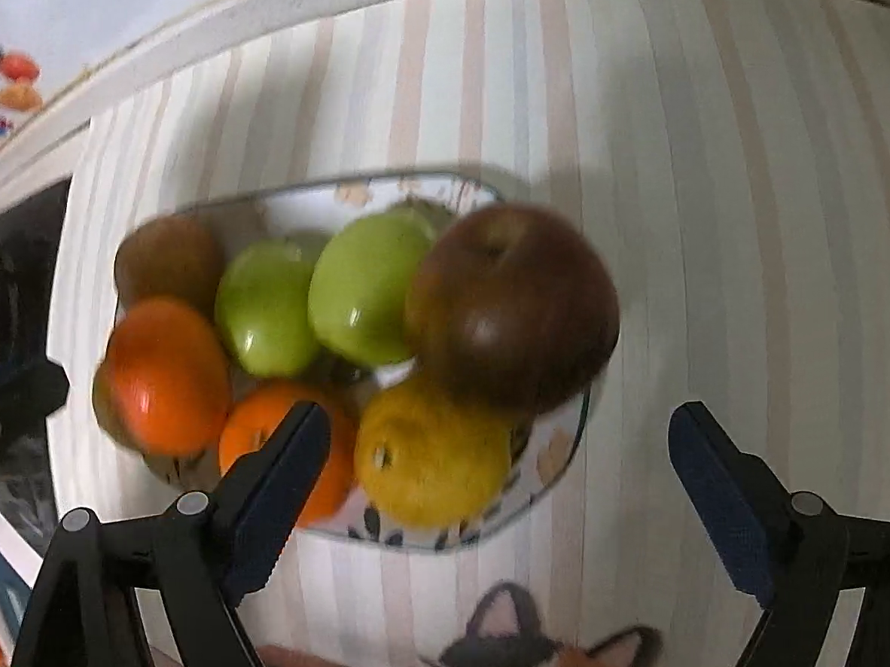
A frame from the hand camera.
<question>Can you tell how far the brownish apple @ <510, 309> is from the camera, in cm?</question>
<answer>12</answer>
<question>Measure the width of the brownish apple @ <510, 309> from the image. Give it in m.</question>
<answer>0.06</answer>
